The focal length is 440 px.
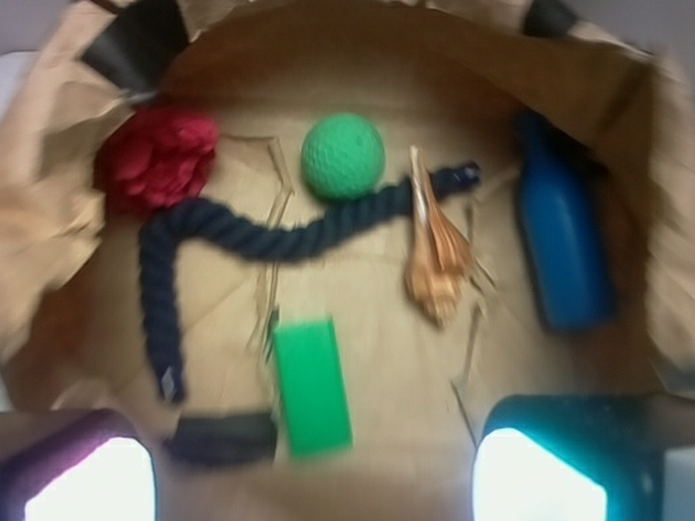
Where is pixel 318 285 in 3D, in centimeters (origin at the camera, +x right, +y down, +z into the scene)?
(-1.5, 1.3, 22.6)

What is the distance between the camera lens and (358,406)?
0.713 ft

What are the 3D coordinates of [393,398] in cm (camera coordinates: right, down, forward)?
(2.3, 6.9, 22.1)

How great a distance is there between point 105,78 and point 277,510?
195mm

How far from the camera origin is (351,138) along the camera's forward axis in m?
0.21

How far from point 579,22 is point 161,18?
0.462 feet

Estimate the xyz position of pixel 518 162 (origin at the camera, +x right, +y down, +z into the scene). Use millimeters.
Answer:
(91, -52, 242)

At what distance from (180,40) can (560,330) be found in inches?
8.83

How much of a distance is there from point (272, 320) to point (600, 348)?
0.17 metres

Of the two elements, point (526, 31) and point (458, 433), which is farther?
point (458, 433)

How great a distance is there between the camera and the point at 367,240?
0.24m

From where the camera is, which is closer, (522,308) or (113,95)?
(113,95)

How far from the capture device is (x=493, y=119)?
0.25 meters

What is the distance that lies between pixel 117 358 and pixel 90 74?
5.16 inches

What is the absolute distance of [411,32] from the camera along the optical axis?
0.21 m

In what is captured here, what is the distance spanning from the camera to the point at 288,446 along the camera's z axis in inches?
7.95

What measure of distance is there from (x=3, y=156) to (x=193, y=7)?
80 millimetres

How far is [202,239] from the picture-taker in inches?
8.61

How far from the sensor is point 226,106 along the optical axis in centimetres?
22.7

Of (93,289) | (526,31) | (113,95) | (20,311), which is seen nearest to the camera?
(20,311)

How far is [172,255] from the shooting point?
0.21m

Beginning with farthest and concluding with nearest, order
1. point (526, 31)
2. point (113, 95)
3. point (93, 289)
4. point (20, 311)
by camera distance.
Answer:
1. point (93, 289)
2. point (526, 31)
3. point (113, 95)
4. point (20, 311)

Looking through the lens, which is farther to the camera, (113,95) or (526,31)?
(526,31)
